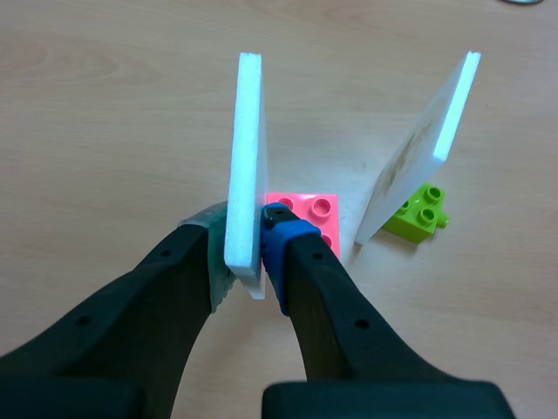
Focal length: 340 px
What's the depth of the pink brick at (315,214) in this frame, in meters? Just the number.
Answer: 0.186
Who's farther from the camera here, the green brick at (417,214) or the card at (246,166)?
Answer: green brick
What's the camera's distance to the point at (323,87), in meters? Just the number.
Answer: 0.276
